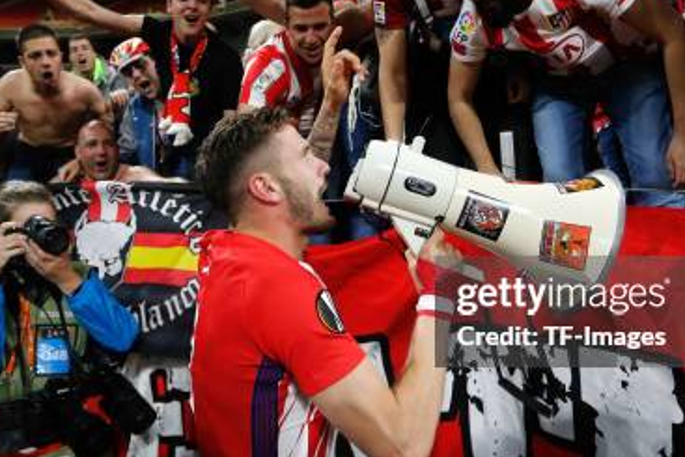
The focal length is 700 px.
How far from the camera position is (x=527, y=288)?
239 cm

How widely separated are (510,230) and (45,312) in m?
1.82

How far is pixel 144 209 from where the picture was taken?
126 inches

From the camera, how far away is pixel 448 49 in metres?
2.98

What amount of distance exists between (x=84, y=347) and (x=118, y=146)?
209cm

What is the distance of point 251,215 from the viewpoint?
189cm

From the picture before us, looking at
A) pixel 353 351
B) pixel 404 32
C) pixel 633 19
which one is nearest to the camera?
pixel 353 351

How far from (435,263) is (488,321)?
2.65 ft

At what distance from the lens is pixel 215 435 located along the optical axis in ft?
5.70

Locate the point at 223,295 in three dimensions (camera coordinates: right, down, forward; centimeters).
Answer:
(-30, 16, 173)

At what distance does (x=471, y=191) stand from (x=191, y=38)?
2.85 metres

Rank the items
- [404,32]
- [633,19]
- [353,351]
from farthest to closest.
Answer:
[404,32] → [633,19] → [353,351]

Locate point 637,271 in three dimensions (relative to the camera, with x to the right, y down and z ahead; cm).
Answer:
(98, 14, 234)

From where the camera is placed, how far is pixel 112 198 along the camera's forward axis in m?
3.25

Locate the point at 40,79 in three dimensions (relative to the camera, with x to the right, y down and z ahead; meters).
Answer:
(-2.04, -1.01, 4.62)

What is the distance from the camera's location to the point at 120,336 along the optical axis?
9.00 feet

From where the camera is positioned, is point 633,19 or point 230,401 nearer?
point 230,401

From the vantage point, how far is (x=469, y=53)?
2.62 meters

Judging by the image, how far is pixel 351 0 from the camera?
11.4ft

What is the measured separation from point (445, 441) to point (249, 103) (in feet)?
5.57

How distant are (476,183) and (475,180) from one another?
0.01m

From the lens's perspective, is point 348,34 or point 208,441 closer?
point 208,441

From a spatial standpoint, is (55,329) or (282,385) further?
(55,329)
